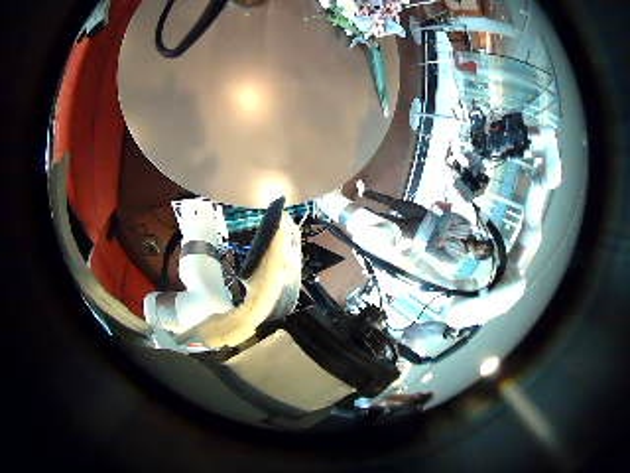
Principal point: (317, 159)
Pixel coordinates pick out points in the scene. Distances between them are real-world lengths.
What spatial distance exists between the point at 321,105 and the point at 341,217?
1.157 feet

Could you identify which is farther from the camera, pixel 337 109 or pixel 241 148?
pixel 337 109

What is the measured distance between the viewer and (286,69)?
30.4cm

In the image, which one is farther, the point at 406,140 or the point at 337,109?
the point at 406,140

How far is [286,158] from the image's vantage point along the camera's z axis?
365mm

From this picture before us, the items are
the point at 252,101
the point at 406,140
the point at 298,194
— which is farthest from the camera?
the point at 406,140

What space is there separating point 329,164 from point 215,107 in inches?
13.15

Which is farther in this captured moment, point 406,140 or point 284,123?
point 406,140

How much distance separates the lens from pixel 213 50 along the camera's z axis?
206 millimetres

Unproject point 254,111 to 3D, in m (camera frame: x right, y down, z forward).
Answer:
(-0.132, -0.103, 0.293)

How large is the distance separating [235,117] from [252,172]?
0.420 feet

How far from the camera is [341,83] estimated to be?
0.40 m

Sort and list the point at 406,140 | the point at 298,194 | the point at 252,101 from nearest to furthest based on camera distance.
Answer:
the point at 252,101
the point at 298,194
the point at 406,140

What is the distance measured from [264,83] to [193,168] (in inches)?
9.08

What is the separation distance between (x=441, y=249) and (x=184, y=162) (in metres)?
1.61

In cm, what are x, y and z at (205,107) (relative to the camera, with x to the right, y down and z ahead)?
(-21.4, -10.1, 23.4)

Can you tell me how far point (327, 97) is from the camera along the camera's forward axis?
38.6cm

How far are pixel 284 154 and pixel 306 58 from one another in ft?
0.80

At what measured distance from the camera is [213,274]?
7.52 inches

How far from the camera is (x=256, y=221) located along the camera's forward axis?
0.45 meters

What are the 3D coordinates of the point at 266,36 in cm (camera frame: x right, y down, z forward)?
(-11.0, -27.0, 25.4)

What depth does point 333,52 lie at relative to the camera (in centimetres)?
35.6

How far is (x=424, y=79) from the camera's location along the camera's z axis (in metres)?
2.32
